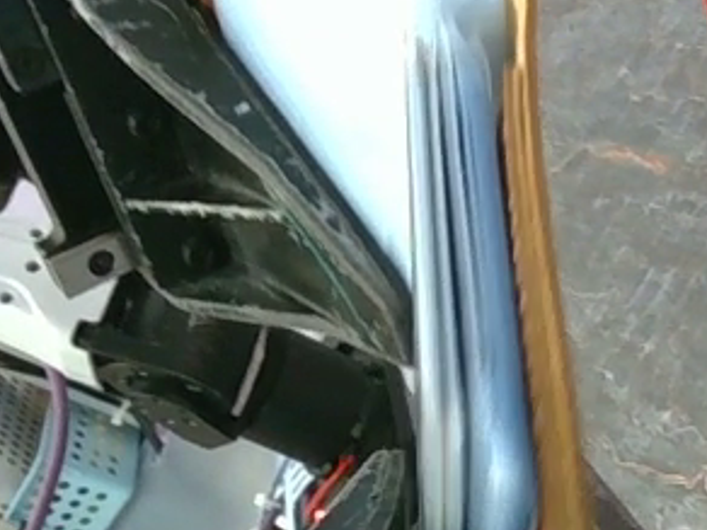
Of the two, pixel (608,148) and pixel (221,528), the one nearest the camera is pixel (608,148).
Between pixel (18,107) and pixel (207,405), the one lying at greater depth is pixel (207,405).
For pixel (618,37) versus pixel (129,173), the deeper object is pixel (618,37).
The segment joining pixel (18,107) and pixel (410,114) has a length of 137 mm.
